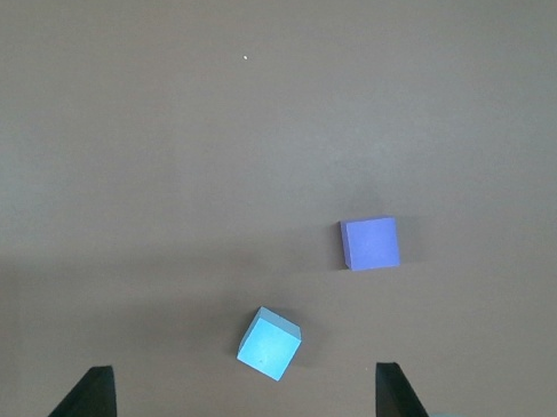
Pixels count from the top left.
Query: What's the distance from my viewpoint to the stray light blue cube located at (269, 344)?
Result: 21.4 in or so.
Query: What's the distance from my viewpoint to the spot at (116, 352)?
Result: 23.8 in or so.
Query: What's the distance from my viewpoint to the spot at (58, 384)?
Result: 23.9 in or so.
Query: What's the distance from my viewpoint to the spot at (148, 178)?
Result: 23.5 in or so.
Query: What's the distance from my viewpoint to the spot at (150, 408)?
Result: 23.9 in or so.
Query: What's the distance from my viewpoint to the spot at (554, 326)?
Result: 23.6 in or so.
